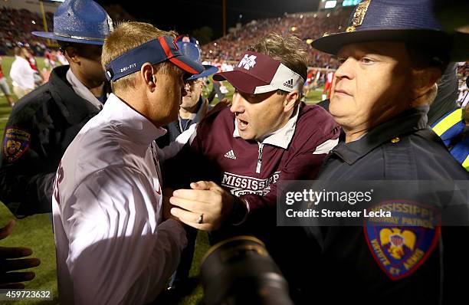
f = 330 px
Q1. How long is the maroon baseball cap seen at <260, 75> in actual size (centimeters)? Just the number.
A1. 26.6

